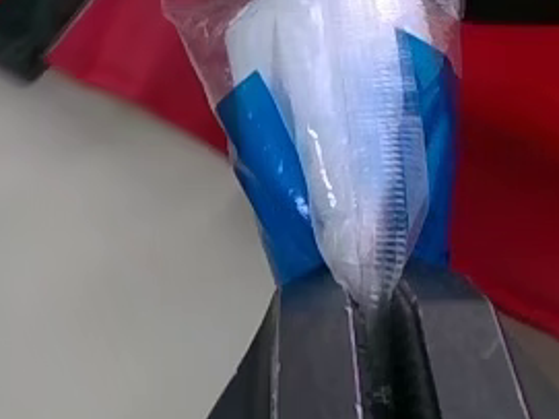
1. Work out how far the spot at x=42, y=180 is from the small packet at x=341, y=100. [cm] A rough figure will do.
roughly 13 centimeters
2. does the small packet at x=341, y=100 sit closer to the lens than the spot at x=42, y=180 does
yep
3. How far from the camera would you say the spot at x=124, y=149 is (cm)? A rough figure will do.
roughly 20 centimeters
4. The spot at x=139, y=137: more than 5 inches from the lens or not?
yep
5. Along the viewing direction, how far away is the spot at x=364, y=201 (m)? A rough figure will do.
roughly 0.09 meters
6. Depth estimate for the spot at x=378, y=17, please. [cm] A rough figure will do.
roughly 10 centimeters
